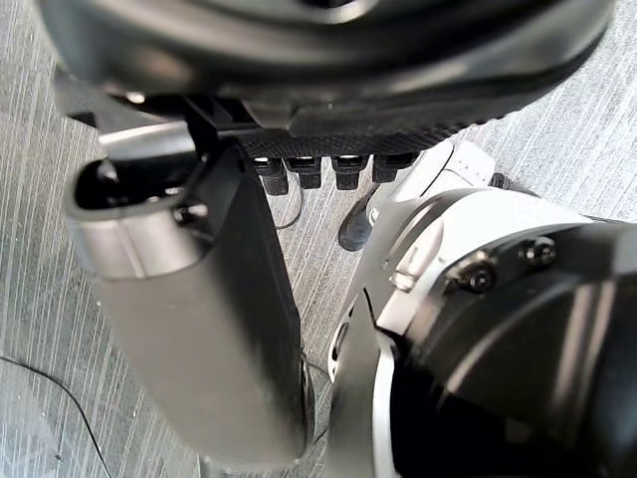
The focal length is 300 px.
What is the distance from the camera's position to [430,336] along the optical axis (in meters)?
0.10

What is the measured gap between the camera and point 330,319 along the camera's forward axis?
0.69 metres

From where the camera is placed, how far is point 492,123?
1.877ft

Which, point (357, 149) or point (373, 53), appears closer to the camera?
point (373, 53)

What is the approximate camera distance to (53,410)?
0.82m

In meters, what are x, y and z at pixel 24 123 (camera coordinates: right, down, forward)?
(-0.672, -0.269, 0.672)

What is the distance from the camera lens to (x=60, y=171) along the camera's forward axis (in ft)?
2.24

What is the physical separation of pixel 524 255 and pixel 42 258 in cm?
97.7

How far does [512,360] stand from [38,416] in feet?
3.98

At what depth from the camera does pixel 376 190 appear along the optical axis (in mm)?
617

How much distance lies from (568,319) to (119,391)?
3.245ft

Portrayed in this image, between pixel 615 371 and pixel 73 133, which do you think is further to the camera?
pixel 73 133

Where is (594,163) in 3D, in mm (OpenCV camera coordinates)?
(514, -151, 568)

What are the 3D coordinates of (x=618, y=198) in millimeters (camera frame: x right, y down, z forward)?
(569, -86, 575)

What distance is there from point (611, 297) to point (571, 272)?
11 mm

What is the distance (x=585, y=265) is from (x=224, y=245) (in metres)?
0.09

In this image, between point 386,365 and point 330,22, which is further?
point 386,365

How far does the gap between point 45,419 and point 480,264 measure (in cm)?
119.8

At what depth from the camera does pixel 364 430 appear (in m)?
0.09

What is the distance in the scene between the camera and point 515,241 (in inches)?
3.76

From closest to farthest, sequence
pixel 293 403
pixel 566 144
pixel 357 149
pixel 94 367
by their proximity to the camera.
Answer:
pixel 293 403 → pixel 357 149 → pixel 566 144 → pixel 94 367

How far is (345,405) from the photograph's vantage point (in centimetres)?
10.5

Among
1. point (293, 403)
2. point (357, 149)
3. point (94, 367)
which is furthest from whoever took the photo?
point (94, 367)
